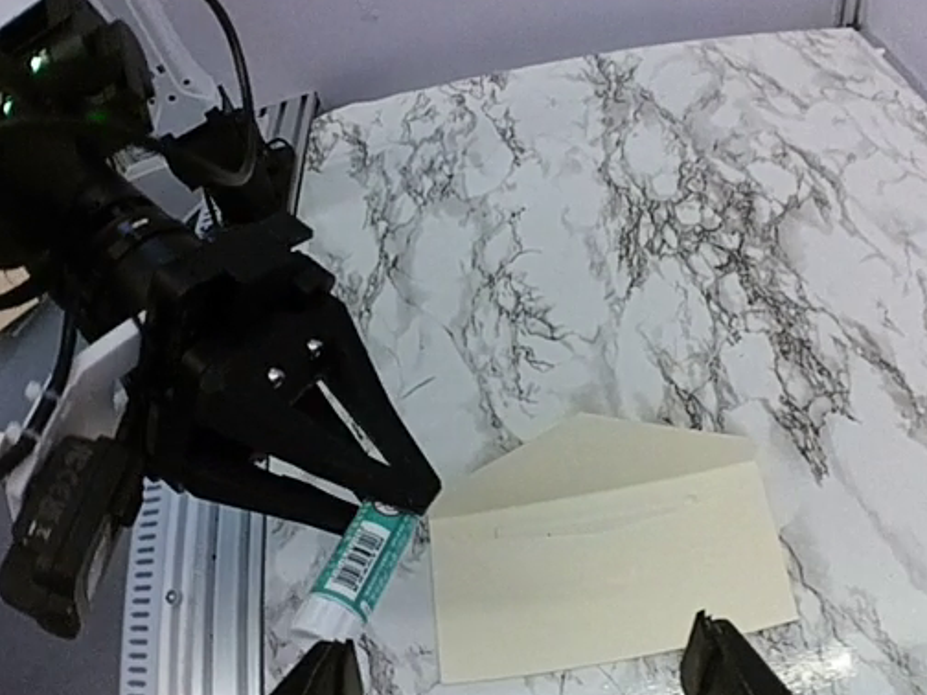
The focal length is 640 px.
With a horizontal ruler's zero at the left edge of the photo, which has the smaller reading, the white-and-green glue tube or the envelope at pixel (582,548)? Answer in JSON.
Answer: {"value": "the white-and-green glue tube"}
Which direction would be a mistaken instruction for sliding from the envelope over to the white-and-green glue tube in this image, right or left? Answer in JSON.
Answer: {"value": "right"}
Flicking between left and right images of a stereo camera here, which would appear to jump more: the envelope or the white-and-green glue tube? Answer in JSON.
Answer: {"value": "the white-and-green glue tube"}
If the envelope gets picked up only if it is not farther from the camera than the white-and-green glue tube, does the envelope get picked up? Answer in JSON.
Answer: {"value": "no"}
